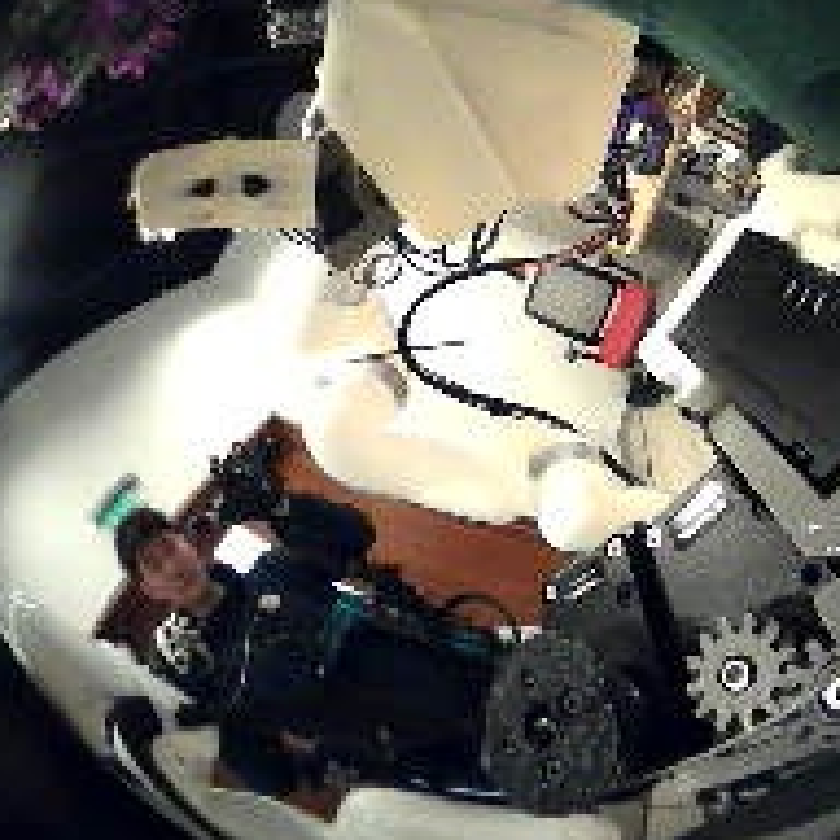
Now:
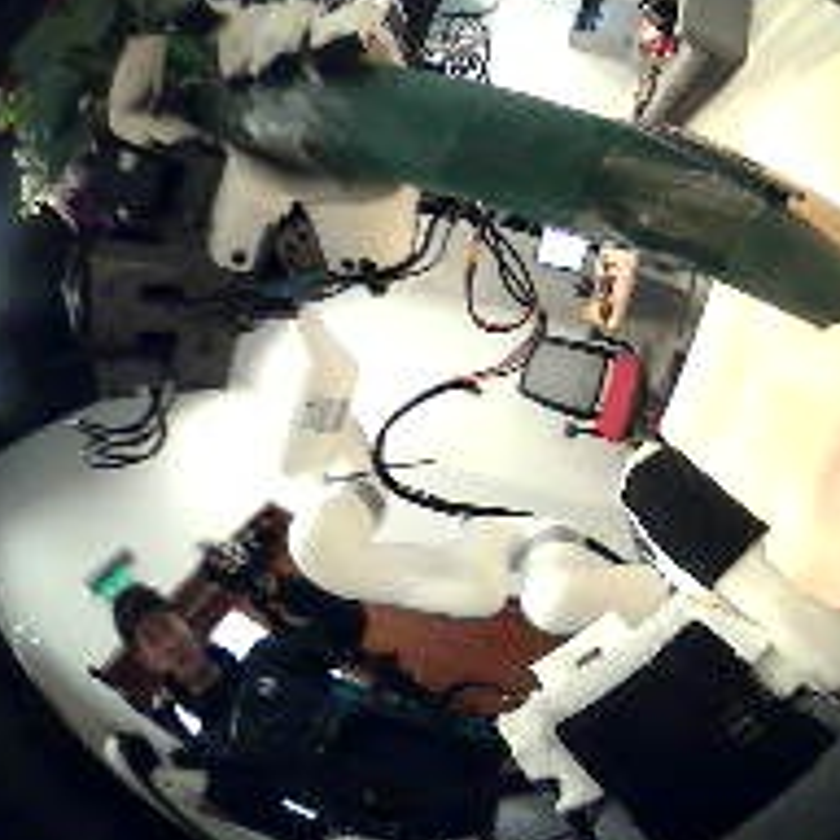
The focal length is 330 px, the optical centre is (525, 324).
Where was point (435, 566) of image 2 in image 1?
[452, 462]
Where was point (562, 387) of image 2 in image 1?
[569, 309]
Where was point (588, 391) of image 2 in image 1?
[594, 316]
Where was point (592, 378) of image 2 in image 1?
[600, 303]
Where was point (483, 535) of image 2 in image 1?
[502, 436]
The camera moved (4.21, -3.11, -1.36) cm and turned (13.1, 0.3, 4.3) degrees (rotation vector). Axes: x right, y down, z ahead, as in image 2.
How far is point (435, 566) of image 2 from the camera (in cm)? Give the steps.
Same point in image 1: (452, 462)
Lens distortion: too large to triangulate
Depth ≈ 33.4 cm
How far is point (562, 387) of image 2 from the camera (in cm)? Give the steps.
Same point in image 1: (569, 309)
Lens distortion: small
Without the rotation = (569, 309) rotated by (-13.1, -0.3, -4.3) degrees = (569, 382)
Shift in x = 569 − 562 = 7 px, too small to triangulate
Depth ≈ 196.6 cm
